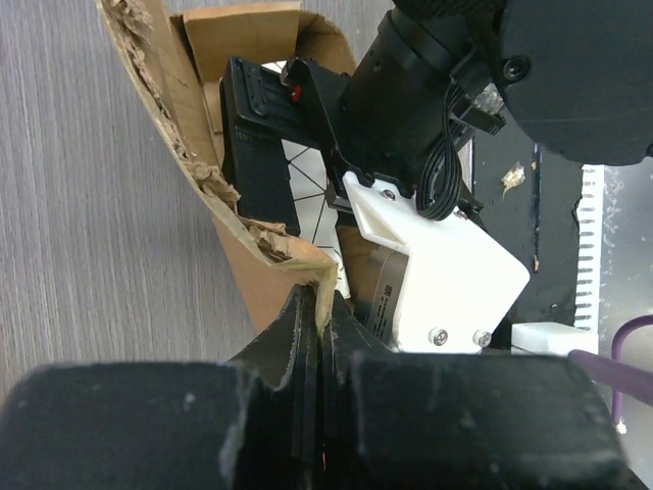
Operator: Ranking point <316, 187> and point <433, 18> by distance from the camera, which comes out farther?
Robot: point <316, 187>
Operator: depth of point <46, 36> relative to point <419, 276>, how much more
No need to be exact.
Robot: 14 centimetres
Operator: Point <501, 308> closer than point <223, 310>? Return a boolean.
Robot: true
